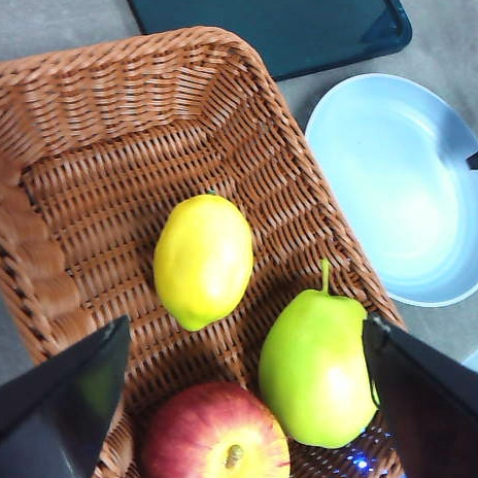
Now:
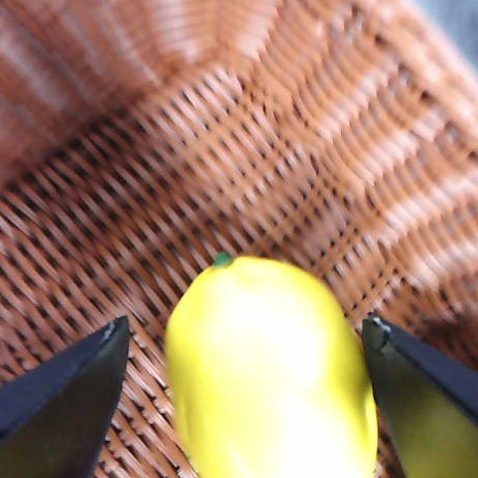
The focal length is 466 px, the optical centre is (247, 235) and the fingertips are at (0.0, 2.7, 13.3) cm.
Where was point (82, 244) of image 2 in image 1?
[109, 190]
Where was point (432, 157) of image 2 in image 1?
[293, 188]
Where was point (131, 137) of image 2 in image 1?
[147, 145]
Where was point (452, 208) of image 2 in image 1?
[298, 216]
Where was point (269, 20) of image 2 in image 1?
[232, 109]
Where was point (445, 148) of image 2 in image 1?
[299, 184]
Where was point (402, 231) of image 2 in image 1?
[274, 227]
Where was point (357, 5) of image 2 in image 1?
[273, 113]
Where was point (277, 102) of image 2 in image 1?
[225, 151]
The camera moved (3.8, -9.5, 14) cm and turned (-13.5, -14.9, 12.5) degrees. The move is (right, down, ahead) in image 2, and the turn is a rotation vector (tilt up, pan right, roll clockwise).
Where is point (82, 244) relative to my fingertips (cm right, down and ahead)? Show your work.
Match in image 1: (109, 190)
Lens distortion: small
Corrected for the turn = (109, 190) rotated by (13.5, 14.9, -12.5) degrees = (212, 98)
Parallax in y = 98 - 244 = -146 px
Pixels from centre = 98 - 235 = -137 px
Depth = (focal length * move down - pixels from centre * move ahead) / parallax = (466 * (-9.5) - (-137) * 14) / (-146) = (-4427 - (-1918)) / (-146) = -2509 / (-146) = 17.2 cm
Right of the camera = (x - centre x) * depth / focal length = (82 - 247) * 17.2 / 466 = -6.1 cm
Down from the camera = (y - centre y) * depth / focal length = (244 - 235) * 17.2 / 466 = 0.3 cm
From the fingertips = (right, down, depth) - fingertips = (-6.1, 0.3, 17.2) - (0.0, 2.7, 13.3) = (-6.1, -2.4, 3.9) cm
Would the fingertips close on that exact spot? no
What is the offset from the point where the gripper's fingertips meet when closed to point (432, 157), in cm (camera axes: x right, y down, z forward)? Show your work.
Match in image 1: (293, 188)
Lens distortion: small
Corrected for the turn = (293, 188) rotated by (13.5, 14.9, -12.5) degrees = (402, 41)
Parallax in y = 41 - 157 = -116 px
Pixels from centre = 41 - 235 = -194 px
Depth = (focal length * move down - pixels from centre * move ahead) / parallax = (466 * (-9.5) - (-194) * 14) / (-116) = (-4427 - (-2716)) / (-116) = -1711 / (-116) = 14.8 cm
Right of the camera = (x - centre x) * depth / focal length = (432 - 247) * 14.8 / 466 = 5.9 cm
Down from the camera = (y - centre y) * depth / focal length = (157 - 235) * 14.8 / 466 = -2.5 cm
From the fingertips = (right, down, depth) - fingertips = (5.9, -2.5, 14.8) - (0.0, 2.7, 13.3) = (5.9, -5.2, 1.5) cm
Would the fingertips close on that exact spot? no
